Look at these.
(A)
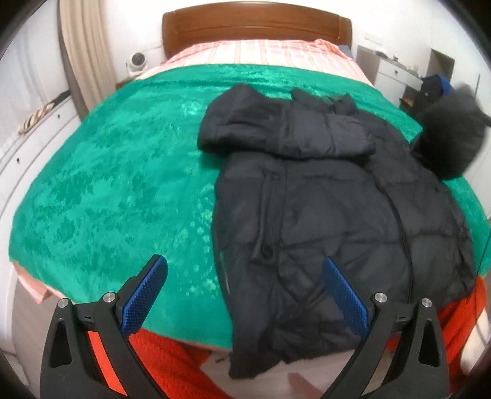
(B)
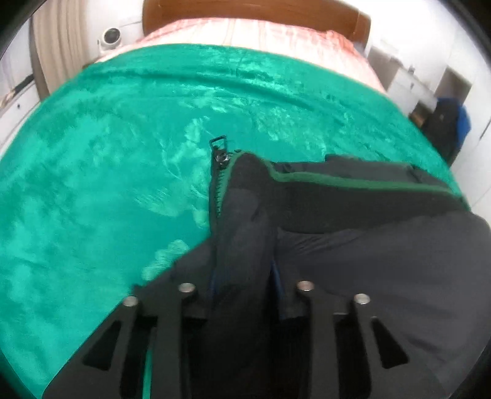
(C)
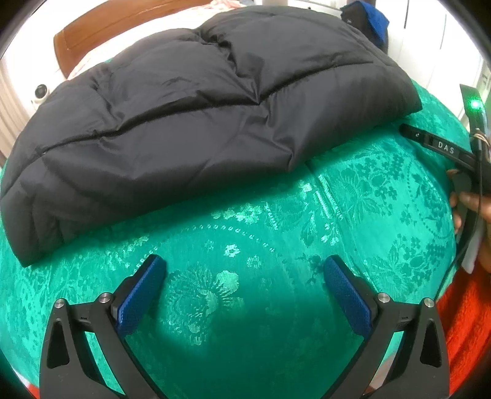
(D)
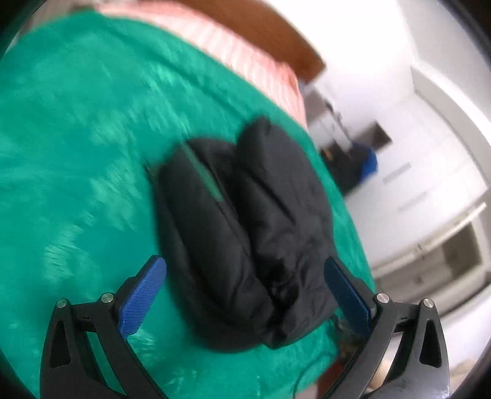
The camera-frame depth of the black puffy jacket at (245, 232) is 19.6 cm.
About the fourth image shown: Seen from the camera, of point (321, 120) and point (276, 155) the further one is point (321, 120).
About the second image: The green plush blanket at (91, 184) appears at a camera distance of 16.1 cm.
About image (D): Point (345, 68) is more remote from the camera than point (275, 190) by 133.0 cm.
